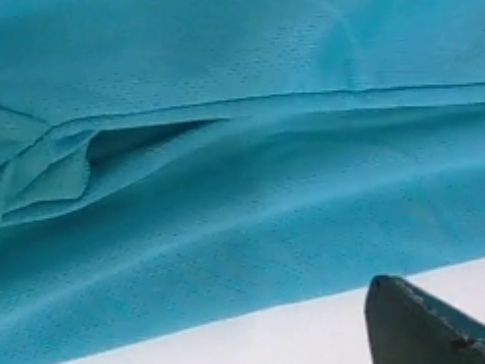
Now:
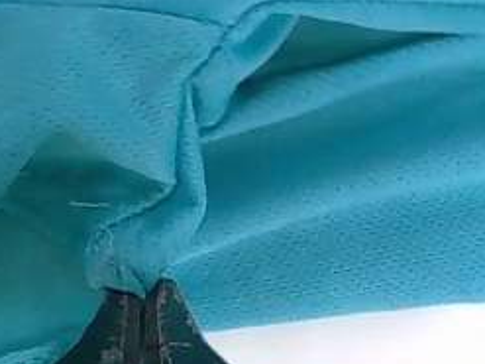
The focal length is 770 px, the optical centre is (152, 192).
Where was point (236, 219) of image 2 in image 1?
[93, 270]
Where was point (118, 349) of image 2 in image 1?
on the gripper
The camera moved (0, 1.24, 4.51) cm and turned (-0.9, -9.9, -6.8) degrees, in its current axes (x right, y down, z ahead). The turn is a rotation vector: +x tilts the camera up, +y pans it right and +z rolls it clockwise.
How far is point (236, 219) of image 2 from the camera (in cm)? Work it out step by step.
Match in image 1: (93, 270)
Lens distortion: small
Without the rotation = (93, 270) rotated by (0.9, 9.9, 6.8) degrees = (218, 258)
Parallax in y = 258 - 219 = 39 px
Pixels from centre = 258 - 192 = 66 px
Depth = (focal length * move down - pixels from centre * move ahead) / parallax = (770 * 1.24 - 66 * 4.51) / 39 = (954.8 - 297.66) / 39 = 657.14 / 39 = 16.8 cm
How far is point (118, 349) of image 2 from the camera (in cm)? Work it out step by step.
Match in image 1: it moves with the camera, so can't triangulate
Depth ≈ 10.5 cm
